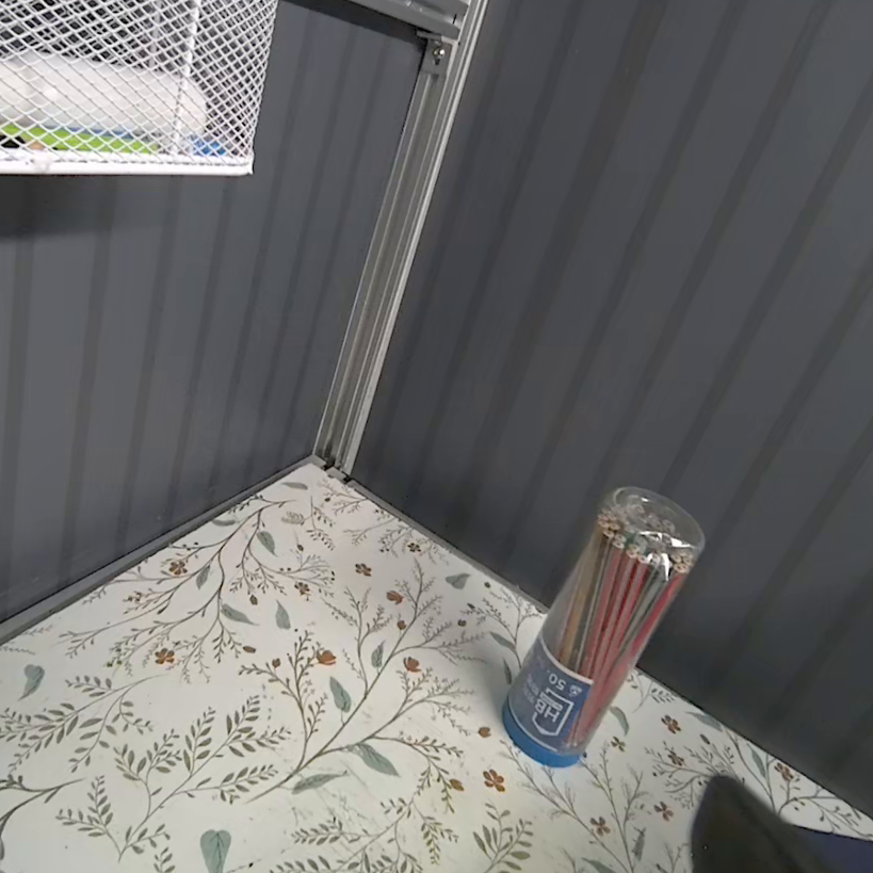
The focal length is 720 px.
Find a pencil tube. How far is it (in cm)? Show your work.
Location: (609, 629)
Opposite edges: (522, 748), (666, 499)
Size in pixels = sqrt((666 - 522)^2 + (748 - 499)^2) = 288 px
True size: about 20.9 cm
Depth = focal length * true size / size in pixels = 720 * 20.9 / 288 = 52.2 cm
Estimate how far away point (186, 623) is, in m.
0.564
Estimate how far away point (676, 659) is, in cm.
70.4
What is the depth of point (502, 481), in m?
0.766
